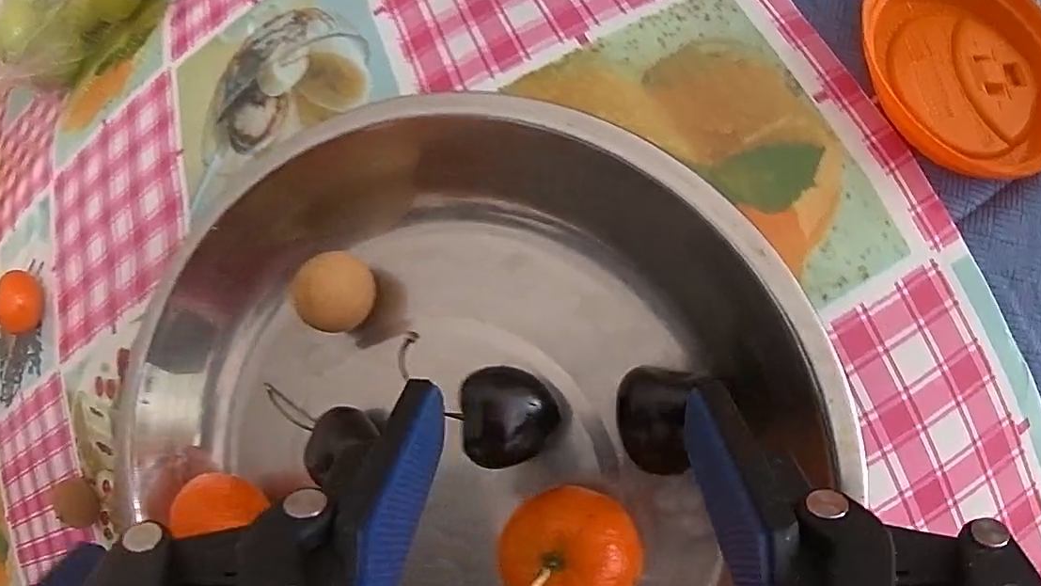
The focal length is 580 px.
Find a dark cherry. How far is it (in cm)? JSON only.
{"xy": [509, 411], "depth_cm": 14.1}
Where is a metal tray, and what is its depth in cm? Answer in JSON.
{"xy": [525, 233], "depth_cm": 17.3}
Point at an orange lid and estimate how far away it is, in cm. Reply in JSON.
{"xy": [973, 71], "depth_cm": 15.4}
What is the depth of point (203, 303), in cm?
17.5
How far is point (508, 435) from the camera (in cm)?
14.0
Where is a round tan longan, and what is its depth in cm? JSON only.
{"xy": [331, 289], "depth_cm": 16.5}
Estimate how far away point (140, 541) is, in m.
0.06
